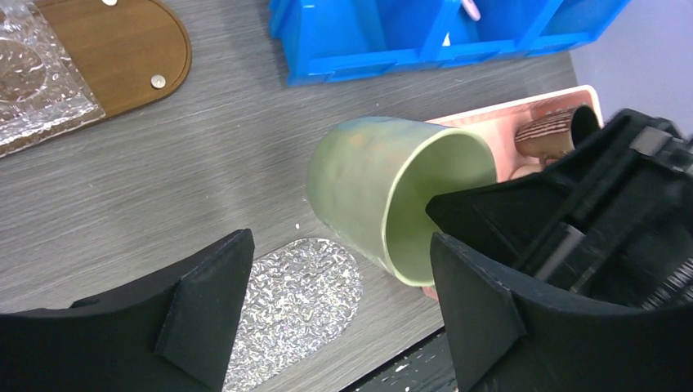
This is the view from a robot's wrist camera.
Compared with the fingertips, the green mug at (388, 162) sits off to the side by 2.4 centimeters right.
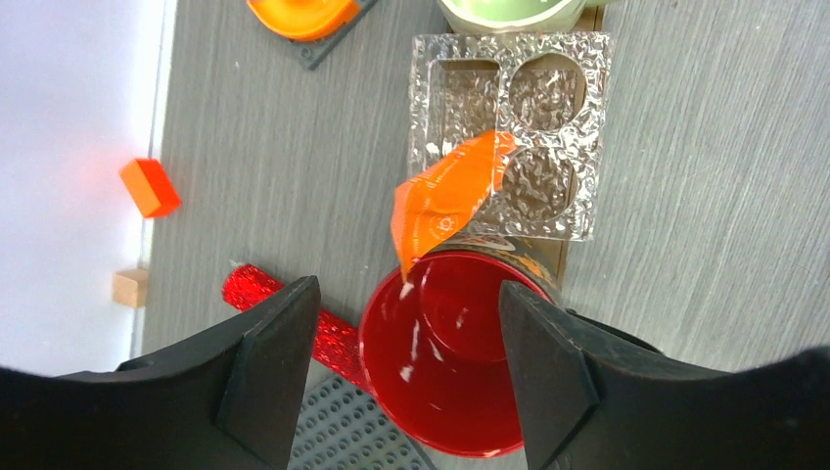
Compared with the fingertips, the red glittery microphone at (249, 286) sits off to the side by 13.6 centimeters left.
